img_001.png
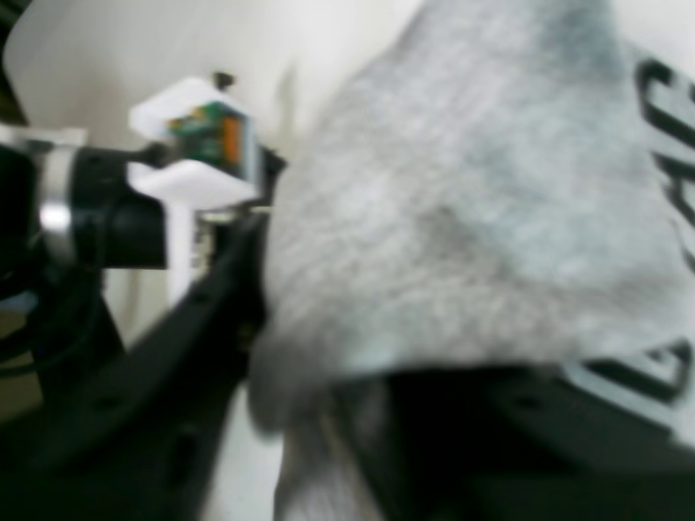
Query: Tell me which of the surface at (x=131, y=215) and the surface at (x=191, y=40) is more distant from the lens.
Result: surface at (x=191, y=40)
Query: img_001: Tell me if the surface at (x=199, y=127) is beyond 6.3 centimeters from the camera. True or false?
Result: True
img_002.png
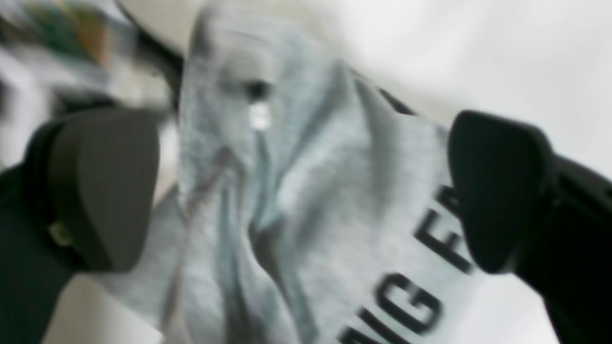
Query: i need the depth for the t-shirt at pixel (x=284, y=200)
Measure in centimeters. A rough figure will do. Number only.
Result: 26
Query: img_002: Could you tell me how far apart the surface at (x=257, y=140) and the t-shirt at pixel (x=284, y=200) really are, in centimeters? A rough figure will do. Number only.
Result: 4
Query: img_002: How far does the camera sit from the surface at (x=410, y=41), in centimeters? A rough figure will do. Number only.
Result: 26
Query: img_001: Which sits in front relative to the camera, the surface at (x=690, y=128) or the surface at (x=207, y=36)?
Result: surface at (x=690, y=128)
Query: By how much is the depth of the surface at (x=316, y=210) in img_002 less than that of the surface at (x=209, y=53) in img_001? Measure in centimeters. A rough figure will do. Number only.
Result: 7
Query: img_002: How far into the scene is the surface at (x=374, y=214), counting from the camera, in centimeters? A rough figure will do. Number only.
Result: 25
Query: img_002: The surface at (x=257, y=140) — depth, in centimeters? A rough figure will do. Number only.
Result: 25
